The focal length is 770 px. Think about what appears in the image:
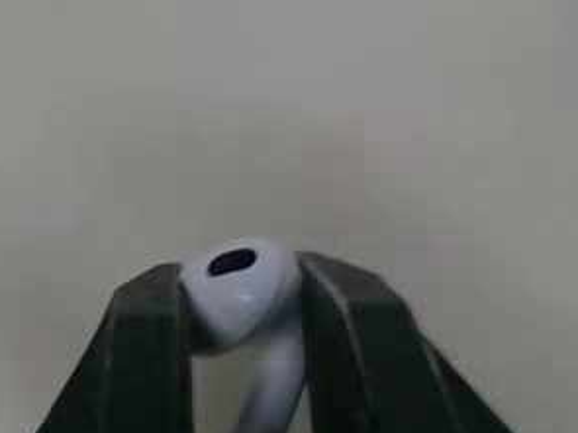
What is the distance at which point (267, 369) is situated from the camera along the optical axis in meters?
0.091

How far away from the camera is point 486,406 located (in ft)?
0.230

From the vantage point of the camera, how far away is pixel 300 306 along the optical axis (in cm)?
9.4

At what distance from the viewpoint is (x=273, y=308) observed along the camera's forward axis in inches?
3.59

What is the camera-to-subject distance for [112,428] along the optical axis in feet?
0.213

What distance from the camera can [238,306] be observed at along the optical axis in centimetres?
9.0

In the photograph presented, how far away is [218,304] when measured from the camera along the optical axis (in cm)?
8.9
